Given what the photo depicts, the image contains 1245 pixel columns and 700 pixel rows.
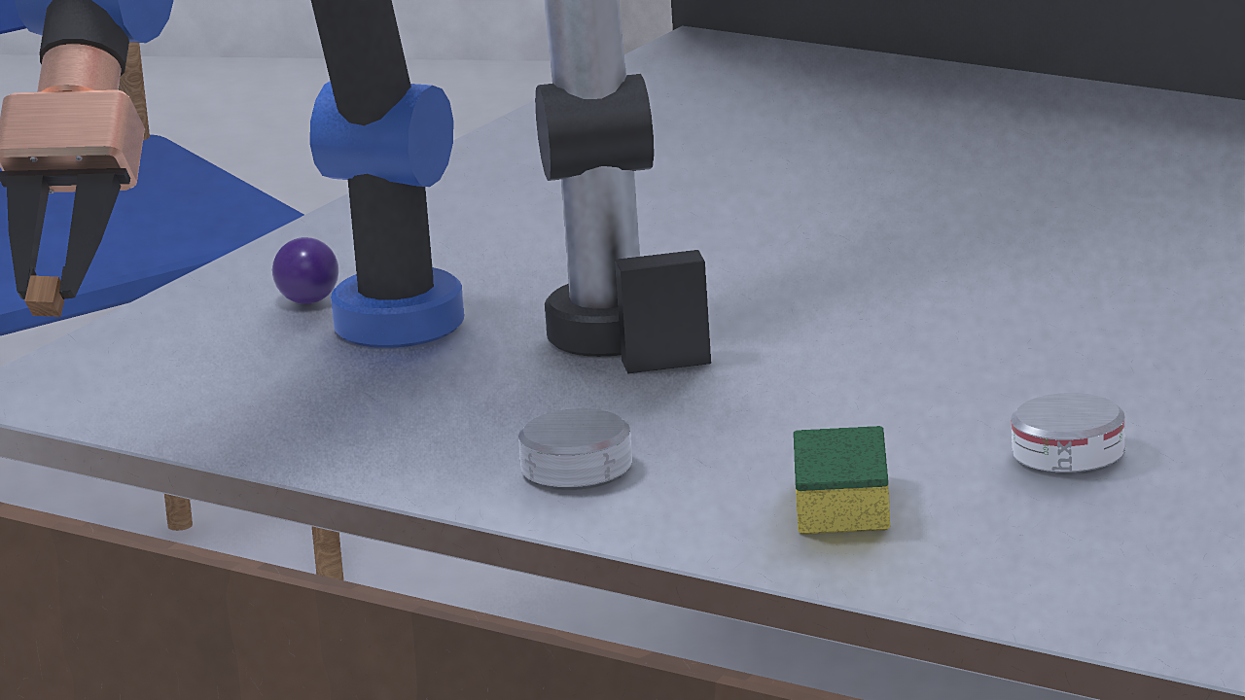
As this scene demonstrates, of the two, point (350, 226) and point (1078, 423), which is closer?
point (1078, 423)

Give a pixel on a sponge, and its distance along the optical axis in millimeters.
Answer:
[841, 480], 3073 millimeters

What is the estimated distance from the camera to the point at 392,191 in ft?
11.388

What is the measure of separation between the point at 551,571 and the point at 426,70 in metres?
3.266

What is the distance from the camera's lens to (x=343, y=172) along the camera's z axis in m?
3.477

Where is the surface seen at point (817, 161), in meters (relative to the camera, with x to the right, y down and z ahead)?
(0.178, -0.172, 3.873)

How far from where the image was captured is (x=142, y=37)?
3142 millimetres

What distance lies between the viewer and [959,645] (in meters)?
2.921

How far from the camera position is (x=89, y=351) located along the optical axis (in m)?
3.537

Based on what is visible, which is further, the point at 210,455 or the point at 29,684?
the point at 210,455

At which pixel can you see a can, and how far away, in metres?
(575, 448), 3.181 metres

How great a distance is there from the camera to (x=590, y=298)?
3453mm

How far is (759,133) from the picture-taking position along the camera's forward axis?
3960 mm

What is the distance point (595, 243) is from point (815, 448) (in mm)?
377

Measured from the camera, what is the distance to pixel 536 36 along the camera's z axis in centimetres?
631.2

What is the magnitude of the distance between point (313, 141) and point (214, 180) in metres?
0.997

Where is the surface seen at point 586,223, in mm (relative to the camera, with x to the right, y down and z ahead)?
(-30, -103, 3429)

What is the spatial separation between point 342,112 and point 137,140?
381mm

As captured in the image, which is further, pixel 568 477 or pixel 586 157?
pixel 586 157
